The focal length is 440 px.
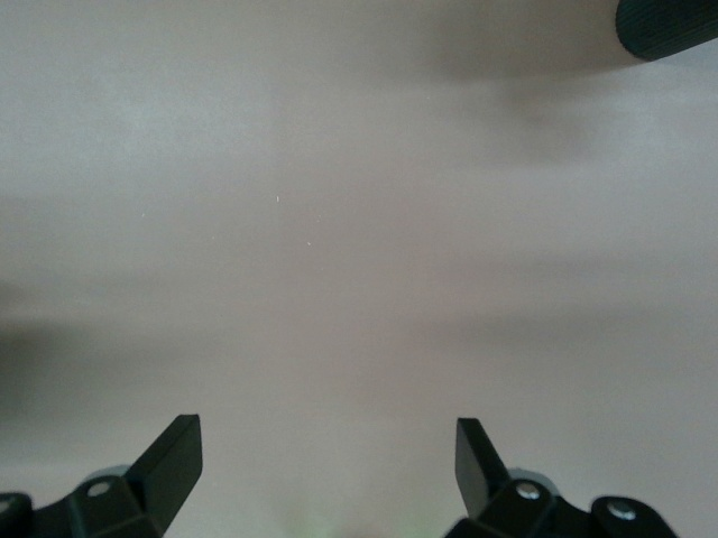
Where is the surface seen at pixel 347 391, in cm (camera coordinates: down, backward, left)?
(16.7, -59.9, 2.0)

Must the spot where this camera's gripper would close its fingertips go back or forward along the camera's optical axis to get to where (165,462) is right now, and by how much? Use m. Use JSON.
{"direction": "back", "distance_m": 0.041}

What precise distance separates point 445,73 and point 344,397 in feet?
1.432

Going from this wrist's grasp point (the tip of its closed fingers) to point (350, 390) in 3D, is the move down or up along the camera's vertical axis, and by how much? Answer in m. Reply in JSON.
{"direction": "down", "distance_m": 0.106}

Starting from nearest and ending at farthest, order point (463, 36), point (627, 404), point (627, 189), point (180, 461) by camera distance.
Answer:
point (180, 461) < point (463, 36) < point (627, 189) < point (627, 404)

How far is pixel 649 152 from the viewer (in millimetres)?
528

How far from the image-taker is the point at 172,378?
1.957 feet

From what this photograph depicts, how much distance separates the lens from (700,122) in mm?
521

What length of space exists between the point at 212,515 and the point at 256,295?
35.4 cm

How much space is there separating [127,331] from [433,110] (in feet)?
1.609

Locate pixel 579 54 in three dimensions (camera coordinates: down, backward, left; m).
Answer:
(-0.254, -0.504, -0.255)

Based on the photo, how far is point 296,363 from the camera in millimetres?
591

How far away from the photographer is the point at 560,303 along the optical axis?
1.872 ft

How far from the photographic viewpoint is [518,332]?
0.579 m

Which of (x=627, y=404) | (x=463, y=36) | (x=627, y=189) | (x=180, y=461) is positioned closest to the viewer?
(x=180, y=461)

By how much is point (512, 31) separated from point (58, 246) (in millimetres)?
619

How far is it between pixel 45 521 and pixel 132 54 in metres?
0.547

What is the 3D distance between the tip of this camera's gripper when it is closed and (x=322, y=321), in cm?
41.5

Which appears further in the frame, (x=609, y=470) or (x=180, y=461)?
(x=609, y=470)

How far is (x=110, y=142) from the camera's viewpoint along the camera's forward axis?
52.7 centimetres

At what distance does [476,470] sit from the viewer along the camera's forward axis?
121 millimetres

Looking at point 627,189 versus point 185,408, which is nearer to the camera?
point 627,189

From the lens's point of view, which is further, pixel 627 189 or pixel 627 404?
pixel 627 404

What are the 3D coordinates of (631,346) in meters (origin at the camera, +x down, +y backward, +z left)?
(0.103, -0.584, -0.365)

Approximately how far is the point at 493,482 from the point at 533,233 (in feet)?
1.591

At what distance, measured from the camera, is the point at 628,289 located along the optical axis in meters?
0.566

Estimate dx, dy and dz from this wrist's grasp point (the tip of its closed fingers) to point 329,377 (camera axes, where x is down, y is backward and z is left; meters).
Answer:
(0.086, -0.431, 0.034)
